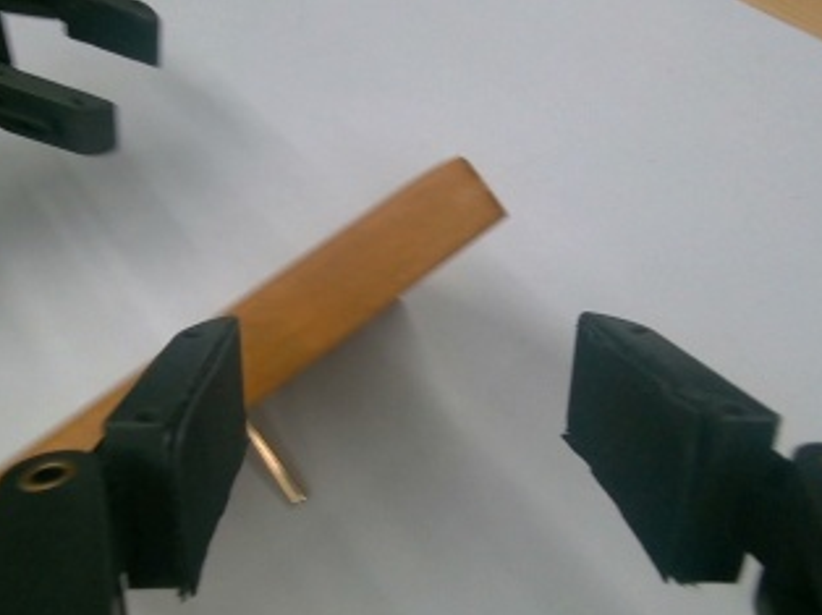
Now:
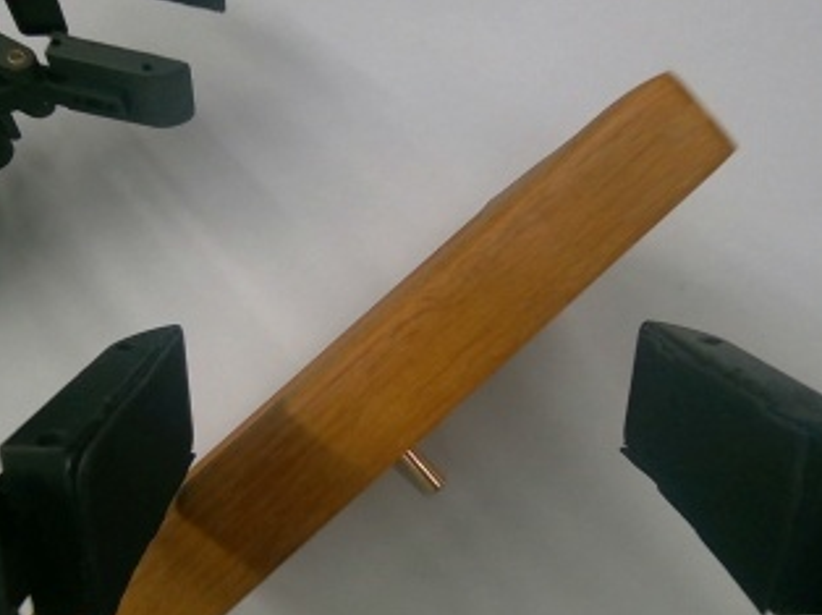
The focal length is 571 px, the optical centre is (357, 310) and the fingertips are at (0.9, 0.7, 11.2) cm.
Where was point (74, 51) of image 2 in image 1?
[15, 80]
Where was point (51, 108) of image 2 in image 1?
out of view
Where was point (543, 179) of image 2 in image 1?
[365, 222]
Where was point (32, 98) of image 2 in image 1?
out of view
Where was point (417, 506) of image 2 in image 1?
[280, 519]
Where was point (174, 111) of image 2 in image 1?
[99, 141]
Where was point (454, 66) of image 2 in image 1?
[352, 133]
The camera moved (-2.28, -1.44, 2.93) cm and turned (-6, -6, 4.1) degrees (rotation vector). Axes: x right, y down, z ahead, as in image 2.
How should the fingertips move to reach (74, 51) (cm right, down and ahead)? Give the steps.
Same point in image 1: (15, 80)
Lens distortion: small, but the point shifts too little to triangulate reliably
Depth ~ 18.0 cm
Right of the camera ~ -9.0 cm
Down from the camera ~ -8.3 cm
From the fingertips = (right, down, depth) - fingertips = (-9.0, -8.3, 18.0) - (0.9, 0.7, 11.2) = (-9.9, -9.0, 6.8) cm
Between the fingers? no
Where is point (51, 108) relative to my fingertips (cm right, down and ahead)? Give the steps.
Same point in image 1: out of view, so can't triangulate
Depth ~ 19.4 cm
Right of the camera = (x - centre x) * depth / focal length = (51 - 357) * 19.4 / 571 = -10.4 cm
Down from the camera = (y - centre y) * depth / focal length = (108 - 310) * 19.4 / 571 = -6.9 cm
From the fingertips = (right, down, depth) - fingertips = (-10.4, -6.9, 19.4) - (0.9, 0.7, 11.2) = (-11.3, -7.6, 8.2) cm
Between the fingers? no
